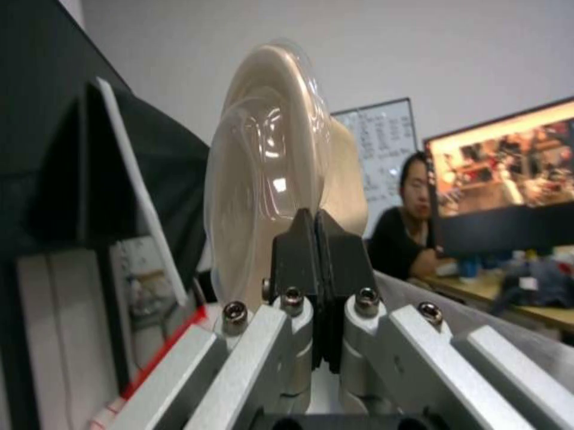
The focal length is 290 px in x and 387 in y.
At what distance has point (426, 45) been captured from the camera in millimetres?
2591

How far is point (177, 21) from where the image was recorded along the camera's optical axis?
2.499 m

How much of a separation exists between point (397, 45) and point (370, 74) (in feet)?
1.054

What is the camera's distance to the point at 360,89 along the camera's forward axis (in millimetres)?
2631

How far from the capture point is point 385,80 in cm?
261.6

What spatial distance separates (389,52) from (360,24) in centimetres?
31.9

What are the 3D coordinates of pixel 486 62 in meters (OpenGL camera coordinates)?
(1.800, 1.061, -2.603)

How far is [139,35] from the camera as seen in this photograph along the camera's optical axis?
2485 mm

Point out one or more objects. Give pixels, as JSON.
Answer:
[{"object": "bowl", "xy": [269, 172]}]

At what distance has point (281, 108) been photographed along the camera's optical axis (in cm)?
16.8

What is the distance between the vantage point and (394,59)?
261.0 cm

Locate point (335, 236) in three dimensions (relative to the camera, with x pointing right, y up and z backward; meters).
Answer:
(0.020, -0.006, -0.124)

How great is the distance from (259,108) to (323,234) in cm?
7.7

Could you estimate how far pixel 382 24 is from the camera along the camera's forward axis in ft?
8.546
